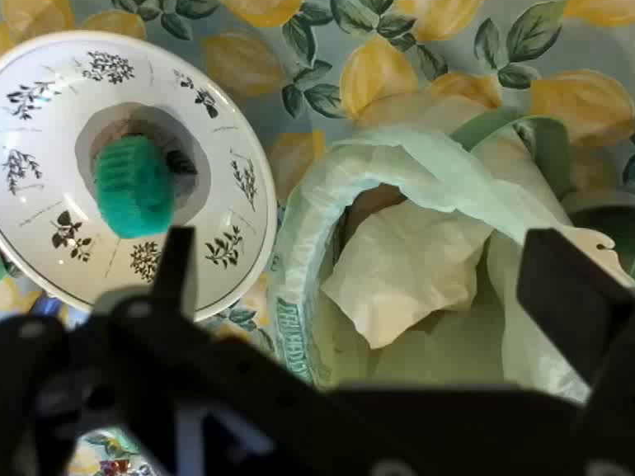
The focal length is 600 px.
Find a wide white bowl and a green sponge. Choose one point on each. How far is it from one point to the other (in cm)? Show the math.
Wide white bowl: at (87, 87), depth ≈ 60.9 cm
Green sponge: at (134, 186), depth ≈ 56.7 cm
Gap across the image ≈ 11.4 cm
Depth gap = 60.9 - 56.7 = 4.2 cm
Total distance = √(gap across the image² + depth gap²) = √(11.4² + 4.2²) = 12.1 cm
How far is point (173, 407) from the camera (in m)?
0.097
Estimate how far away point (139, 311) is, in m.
0.114
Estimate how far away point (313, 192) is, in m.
0.384
